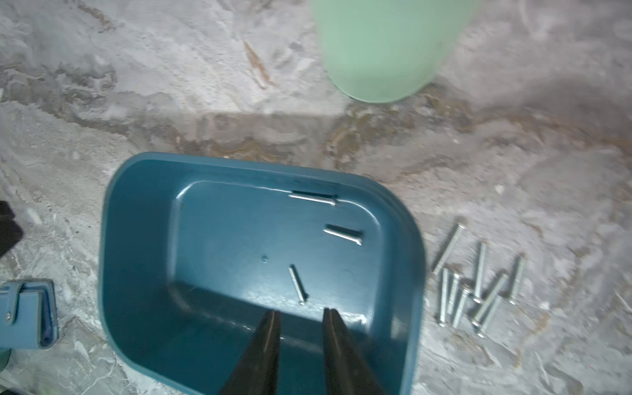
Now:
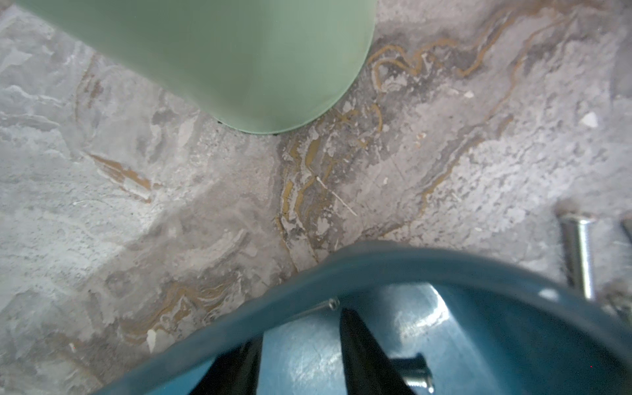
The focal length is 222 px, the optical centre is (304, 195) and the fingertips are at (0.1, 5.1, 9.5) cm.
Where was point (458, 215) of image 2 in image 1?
[412, 194]
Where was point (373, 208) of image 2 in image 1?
[375, 165]
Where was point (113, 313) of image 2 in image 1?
[211, 135]
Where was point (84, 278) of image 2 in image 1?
[204, 107]
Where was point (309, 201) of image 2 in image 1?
[347, 142]
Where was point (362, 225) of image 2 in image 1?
[365, 170]
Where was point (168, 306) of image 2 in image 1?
[243, 149]
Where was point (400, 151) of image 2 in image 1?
[405, 146]
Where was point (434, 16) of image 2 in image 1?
[466, 90]
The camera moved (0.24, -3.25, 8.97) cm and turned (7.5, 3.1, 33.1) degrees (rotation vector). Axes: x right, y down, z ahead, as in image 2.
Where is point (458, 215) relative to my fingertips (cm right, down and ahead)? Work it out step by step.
Same point in image 1: (412, 194)
Lens distortion: small
Without the rotation = (412, 194) rotated by (-7.5, -3.1, -33.1) degrees = (388, 167)
Disparity in x = 388 - 458 = -70 px
Pixels from centre = 388 - 304 = 84 px
Depth = (focal length * move right - pixels from centre * move ahead) / disparity = (222 * 0.24 - 84 * 8.97) / (-70) = (53.28 - 753.48) / (-70) = -700.2 / (-70) = 10.0 cm
Right of the camera = (x - centre x) * depth / focal length = (458 - 304) * 10.0 / 222 = 6.9 cm
Down from the camera = (y - centre y) * depth / focal length = (215 - 195) * 10.0 / 222 = 0.9 cm
From the fingertips = (right, down, depth) - fingertips = (6.9, 0.9, 10.0) - (0.1, 5.1, 9.5) = (6.8, -4.2, 0.5) cm
Would the fingertips close on that exact spot? no
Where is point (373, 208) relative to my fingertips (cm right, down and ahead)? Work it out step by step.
Same point in image 1: (375, 165)
Lens distortion: small, but non-square pixels can throw off triangulation
Depth: about 10.7 cm
Right of the camera = (x - centre x) * depth / focal length = (373 - 304) * 10.7 / 222 = 3.3 cm
Down from the camera = (y - centre y) * depth / focal length = (208 - 195) * 10.7 / 222 = 0.6 cm
From the fingertips = (right, down, depth) - fingertips = (3.3, 0.6, 10.7) - (0.1, 5.1, 9.5) = (3.2, -4.5, 1.2) cm
Would the fingertips close on that exact spot? no
